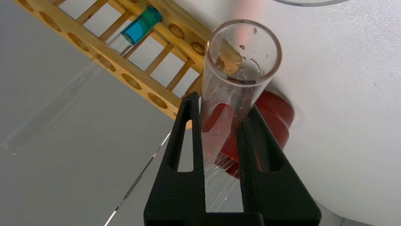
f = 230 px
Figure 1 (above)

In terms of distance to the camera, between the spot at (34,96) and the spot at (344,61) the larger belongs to the spot at (34,96).
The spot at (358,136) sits 247 mm from the camera.
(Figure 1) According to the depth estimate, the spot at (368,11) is 141 mm from the camera.
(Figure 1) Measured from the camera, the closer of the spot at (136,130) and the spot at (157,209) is the spot at (157,209).
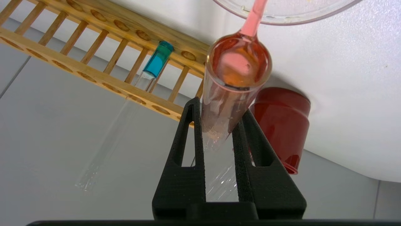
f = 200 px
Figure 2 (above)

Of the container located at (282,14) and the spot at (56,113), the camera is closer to the container located at (282,14).
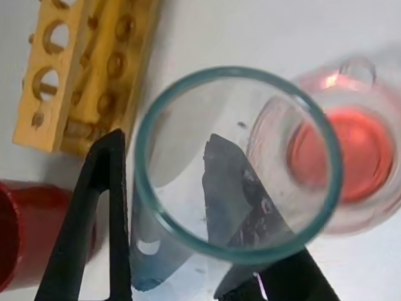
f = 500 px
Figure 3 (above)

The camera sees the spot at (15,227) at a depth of 369 mm.
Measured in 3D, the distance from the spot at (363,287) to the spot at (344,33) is 153 mm.
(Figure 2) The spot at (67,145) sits 392 mm from the camera.
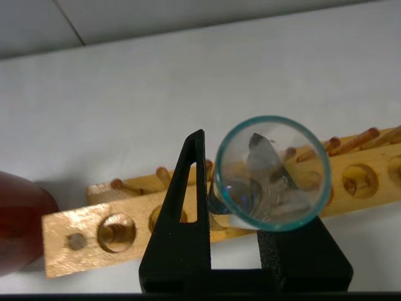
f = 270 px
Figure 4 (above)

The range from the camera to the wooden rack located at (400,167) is 165 mm.
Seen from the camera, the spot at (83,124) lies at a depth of 268 mm.
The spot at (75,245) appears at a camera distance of 152 mm.
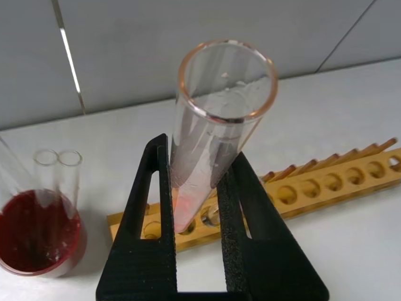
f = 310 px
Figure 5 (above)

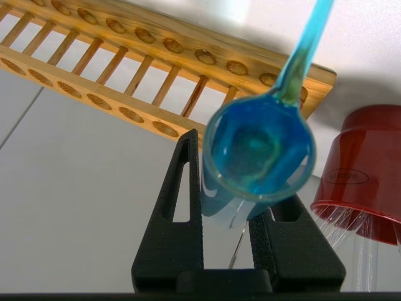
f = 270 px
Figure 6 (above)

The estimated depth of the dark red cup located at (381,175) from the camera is 186 mm.
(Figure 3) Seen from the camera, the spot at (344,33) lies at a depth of 324 mm.
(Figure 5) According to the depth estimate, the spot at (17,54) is 307 mm from the camera.
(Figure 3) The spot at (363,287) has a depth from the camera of 306 mm.
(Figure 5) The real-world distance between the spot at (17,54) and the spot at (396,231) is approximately 527 mm.
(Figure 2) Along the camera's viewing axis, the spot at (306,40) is 168 mm out.
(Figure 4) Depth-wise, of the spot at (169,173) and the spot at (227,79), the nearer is the spot at (169,173).
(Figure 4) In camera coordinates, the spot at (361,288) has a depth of 222 mm.
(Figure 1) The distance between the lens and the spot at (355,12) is 146 mm.
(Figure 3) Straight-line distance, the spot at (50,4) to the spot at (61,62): 39 mm.
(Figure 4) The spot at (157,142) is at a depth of 260 mm.
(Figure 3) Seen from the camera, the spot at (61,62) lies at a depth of 301 mm.
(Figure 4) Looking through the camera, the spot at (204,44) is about 291 mm away.
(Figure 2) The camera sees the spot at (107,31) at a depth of 264 mm.
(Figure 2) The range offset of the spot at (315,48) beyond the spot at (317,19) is 74 mm.
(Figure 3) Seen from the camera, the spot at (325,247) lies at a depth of 317 mm.
